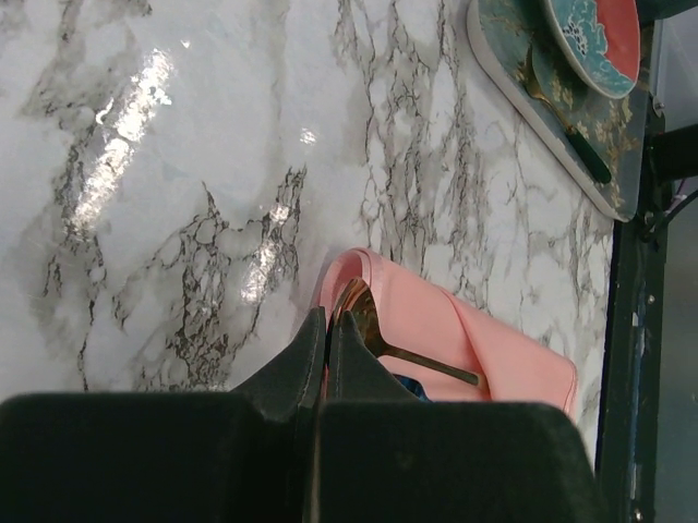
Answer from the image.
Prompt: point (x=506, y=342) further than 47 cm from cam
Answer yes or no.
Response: No.

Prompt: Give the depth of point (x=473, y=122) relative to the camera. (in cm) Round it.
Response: 33 cm.

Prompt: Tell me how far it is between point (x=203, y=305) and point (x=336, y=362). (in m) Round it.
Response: 0.12 m.

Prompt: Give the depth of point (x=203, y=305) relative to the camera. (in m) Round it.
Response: 0.19 m.

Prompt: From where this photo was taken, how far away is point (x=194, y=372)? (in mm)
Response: 189 mm.

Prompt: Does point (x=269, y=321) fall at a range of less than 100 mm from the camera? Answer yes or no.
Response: No.

